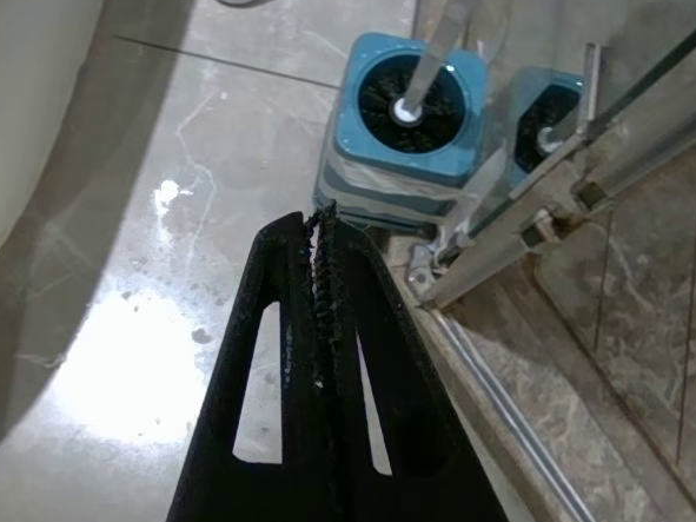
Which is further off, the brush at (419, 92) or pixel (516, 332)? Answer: pixel (516, 332)
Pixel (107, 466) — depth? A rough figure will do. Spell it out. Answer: fifty-eight centimetres
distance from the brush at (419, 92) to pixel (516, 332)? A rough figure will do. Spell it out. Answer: twenty-one centimetres
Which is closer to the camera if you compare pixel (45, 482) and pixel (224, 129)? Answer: pixel (45, 482)
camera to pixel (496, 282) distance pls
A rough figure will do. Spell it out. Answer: sixty-two centimetres
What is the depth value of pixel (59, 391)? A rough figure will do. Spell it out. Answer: fifty-nine centimetres
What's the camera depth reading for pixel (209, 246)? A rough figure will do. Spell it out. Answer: sixty-four centimetres
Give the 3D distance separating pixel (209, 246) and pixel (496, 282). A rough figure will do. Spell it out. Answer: twenty-four centimetres
